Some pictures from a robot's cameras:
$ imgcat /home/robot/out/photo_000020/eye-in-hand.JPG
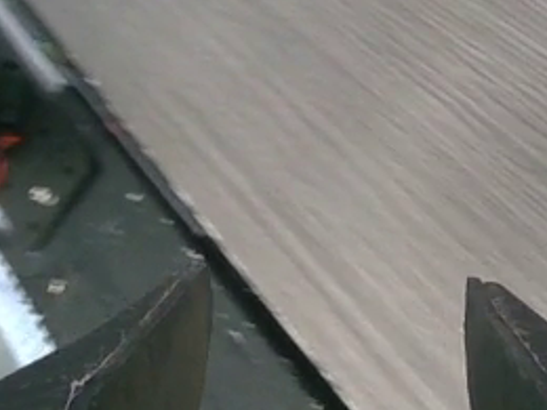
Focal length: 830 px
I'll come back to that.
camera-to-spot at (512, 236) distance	30.8 cm
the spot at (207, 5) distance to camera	43.8 cm
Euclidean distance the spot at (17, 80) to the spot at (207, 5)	14.0 cm
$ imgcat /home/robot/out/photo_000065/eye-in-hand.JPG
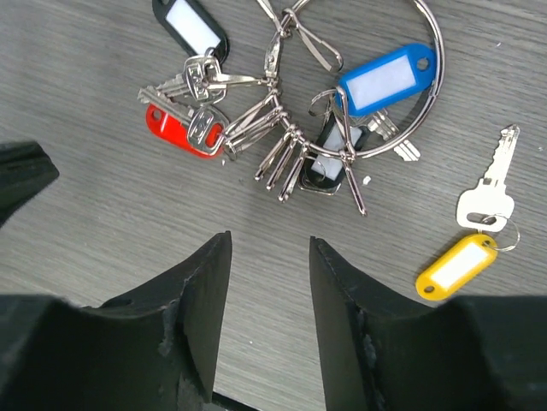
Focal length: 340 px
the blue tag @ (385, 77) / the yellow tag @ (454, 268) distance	10.6 cm
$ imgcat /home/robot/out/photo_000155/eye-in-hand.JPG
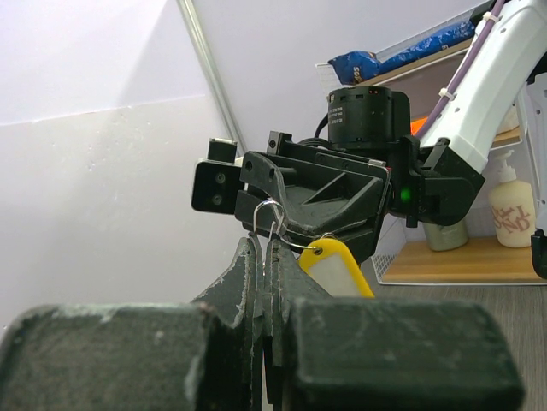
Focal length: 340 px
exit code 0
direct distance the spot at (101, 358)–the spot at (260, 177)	18.9 cm
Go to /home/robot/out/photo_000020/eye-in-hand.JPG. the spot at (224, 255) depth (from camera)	39.9 cm
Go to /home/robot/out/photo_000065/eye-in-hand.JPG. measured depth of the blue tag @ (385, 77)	15.6 cm
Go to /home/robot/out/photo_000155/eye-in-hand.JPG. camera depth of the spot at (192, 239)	90.6 cm
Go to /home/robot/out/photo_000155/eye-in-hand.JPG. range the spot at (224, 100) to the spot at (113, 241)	53.7 cm
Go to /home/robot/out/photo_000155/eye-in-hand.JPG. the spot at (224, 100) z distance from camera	103.5 cm
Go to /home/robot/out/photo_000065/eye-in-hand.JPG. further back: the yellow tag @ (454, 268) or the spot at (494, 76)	the yellow tag @ (454, 268)
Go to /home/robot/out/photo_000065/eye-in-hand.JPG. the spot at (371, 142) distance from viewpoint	17.3 cm
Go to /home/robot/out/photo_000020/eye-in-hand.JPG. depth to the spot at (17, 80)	50.6 cm
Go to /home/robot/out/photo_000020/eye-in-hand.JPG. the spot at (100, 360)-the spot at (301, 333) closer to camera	the spot at (100, 360)
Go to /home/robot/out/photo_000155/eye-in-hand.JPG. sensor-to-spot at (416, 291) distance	66.1 cm
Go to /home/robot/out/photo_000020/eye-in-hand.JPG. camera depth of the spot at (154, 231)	43.0 cm
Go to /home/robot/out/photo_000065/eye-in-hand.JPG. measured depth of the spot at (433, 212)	17.7 cm
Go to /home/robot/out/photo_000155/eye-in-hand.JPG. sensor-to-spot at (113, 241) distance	75.5 cm
